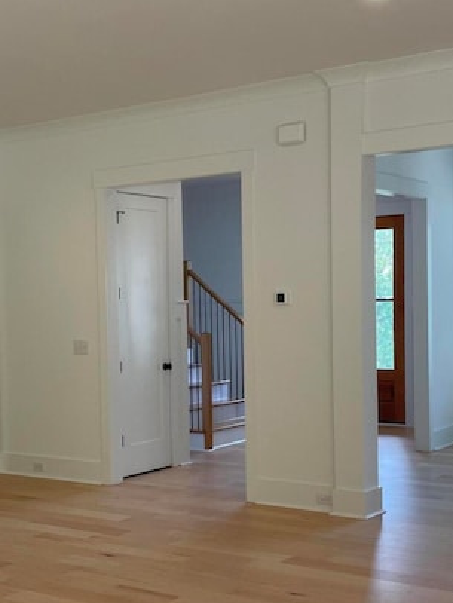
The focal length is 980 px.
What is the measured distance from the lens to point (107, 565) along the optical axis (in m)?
5.13

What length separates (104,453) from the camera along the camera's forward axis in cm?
746

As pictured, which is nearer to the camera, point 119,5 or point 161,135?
point 119,5

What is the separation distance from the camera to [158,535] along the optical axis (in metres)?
5.80

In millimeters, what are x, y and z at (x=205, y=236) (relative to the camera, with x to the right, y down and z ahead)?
(-274, -828, 12707)

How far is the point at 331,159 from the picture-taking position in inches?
249

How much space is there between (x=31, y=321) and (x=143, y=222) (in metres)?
1.21

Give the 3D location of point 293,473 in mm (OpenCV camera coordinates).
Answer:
(443, 1143, 6532)

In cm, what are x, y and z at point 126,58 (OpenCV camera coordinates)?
(-57, -138, 564)

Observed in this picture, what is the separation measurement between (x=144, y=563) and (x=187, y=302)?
3.52 m

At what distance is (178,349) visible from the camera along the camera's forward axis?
8280 mm

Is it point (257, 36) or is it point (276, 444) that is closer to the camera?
point (257, 36)

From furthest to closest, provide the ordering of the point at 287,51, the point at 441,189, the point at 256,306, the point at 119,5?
1. the point at 441,189
2. the point at 256,306
3. the point at 287,51
4. the point at 119,5

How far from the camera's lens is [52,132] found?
765 cm

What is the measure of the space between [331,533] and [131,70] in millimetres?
3010

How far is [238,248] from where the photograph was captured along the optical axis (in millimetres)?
12440

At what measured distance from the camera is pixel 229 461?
843 centimetres

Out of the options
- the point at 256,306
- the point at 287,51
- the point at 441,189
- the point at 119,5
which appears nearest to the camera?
the point at 119,5

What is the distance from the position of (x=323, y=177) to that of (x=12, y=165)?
2.81 metres

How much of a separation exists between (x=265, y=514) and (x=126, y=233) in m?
2.59

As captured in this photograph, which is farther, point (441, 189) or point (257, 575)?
point (441, 189)

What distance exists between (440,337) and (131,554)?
4.67m

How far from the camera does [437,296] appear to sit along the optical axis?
9139 mm
